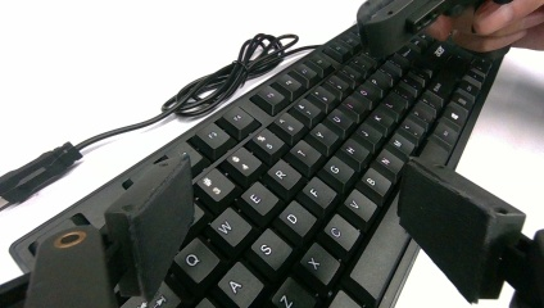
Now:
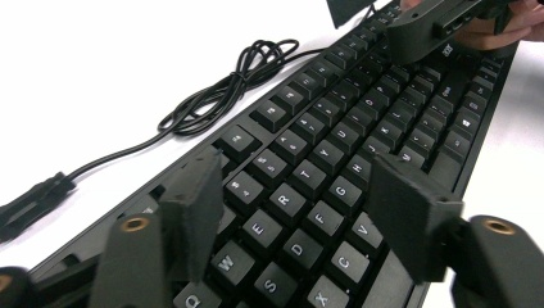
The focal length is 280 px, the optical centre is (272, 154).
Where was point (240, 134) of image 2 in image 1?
[241, 114]
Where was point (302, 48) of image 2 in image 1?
[301, 43]
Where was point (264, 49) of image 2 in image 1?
[265, 42]
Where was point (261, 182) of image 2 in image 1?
[259, 158]
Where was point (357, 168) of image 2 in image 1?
[350, 150]
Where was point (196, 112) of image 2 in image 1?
[199, 95]
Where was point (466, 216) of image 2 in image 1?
hidden
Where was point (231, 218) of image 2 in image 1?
[231, 188]
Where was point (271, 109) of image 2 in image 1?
[271, 94]
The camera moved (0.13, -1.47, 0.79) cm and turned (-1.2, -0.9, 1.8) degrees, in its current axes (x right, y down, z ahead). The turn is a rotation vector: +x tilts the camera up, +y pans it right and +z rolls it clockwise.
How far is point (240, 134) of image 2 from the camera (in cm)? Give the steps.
Same point in image 1: (241, 114)
Lens distortion: small
With the camera's turn undone = (241, 114) rotated by (1.2, 0.9, -1.8) degrees = (244, 109)
Disparity in y = 109 - 134 = -25 px
Pixels from centre = 109 - 154 = -45 px
Depth = (focal length · move down - pixels from centre · move ahead) / disparity = (280 · (-1.47) - (-45) · 0.79) / (-25) = (-411.6 - (-35.55)) / (-25) = -376.05 / (-25) = 15.0 cm
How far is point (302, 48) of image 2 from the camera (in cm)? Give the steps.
Same point in image 1: (301, 43)
Lens distortion: small
With the camera's turn undone = (301, 43) rotated by (1.2, 0.9, -1.8) degrees = (302, 35)
Disparity in y = 35 - 48 = -13 px
Pixels from centre = 35 - 154 = -119 px
Depth = (focal length · move down - pixels from centre · move ahead) / disparity = (280 · (-1.47) - (-119) · 0.79) / (-13) = (-411.6 - (-94.01)) / (-13) = -317.59 / (-13) = 24.4 cm
